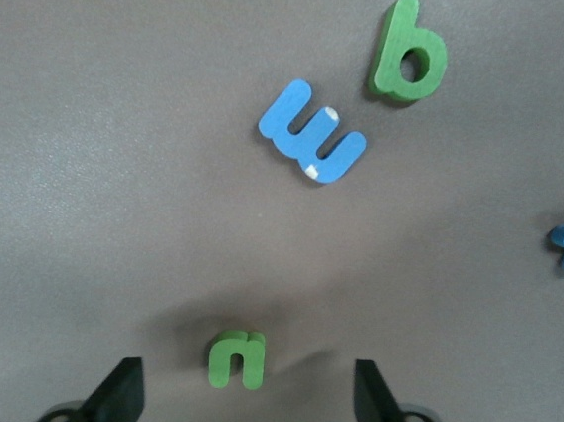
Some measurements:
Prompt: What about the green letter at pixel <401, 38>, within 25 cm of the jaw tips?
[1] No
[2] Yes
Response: 2

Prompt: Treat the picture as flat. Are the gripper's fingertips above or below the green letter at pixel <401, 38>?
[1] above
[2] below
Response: 2

